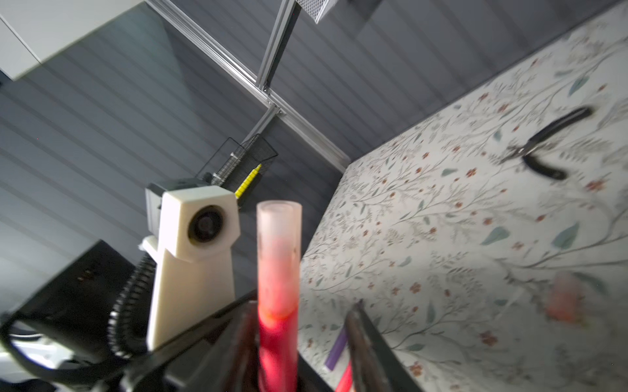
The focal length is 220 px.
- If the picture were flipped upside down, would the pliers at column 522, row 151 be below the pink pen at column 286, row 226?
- Yes
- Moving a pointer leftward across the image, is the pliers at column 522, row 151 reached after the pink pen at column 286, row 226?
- No
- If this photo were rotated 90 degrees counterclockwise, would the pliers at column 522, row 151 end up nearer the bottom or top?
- Top
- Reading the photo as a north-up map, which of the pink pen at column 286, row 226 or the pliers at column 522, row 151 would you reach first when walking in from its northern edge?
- The pliers
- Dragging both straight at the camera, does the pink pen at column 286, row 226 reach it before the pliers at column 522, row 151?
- Yes
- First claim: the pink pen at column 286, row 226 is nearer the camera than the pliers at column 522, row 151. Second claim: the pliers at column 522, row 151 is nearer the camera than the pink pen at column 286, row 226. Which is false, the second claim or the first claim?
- The second claim
